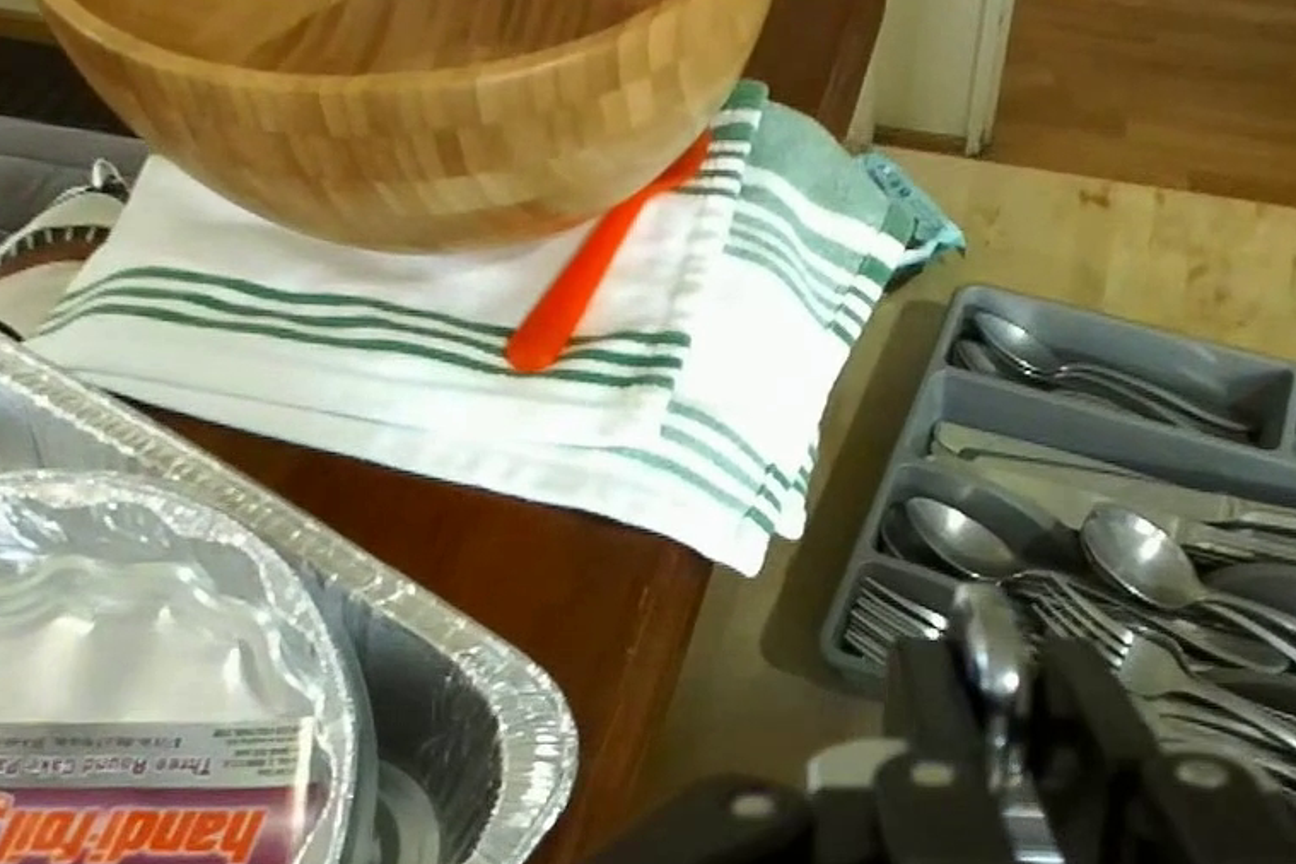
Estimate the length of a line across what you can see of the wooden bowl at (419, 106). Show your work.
Physical span ≈ 20.7 cm
Edges: (113, 109), (718, 109)
Apparent span = 718 − 113 = 605 px
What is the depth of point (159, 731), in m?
0.386
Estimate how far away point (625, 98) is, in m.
0.416
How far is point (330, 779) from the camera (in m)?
0.347
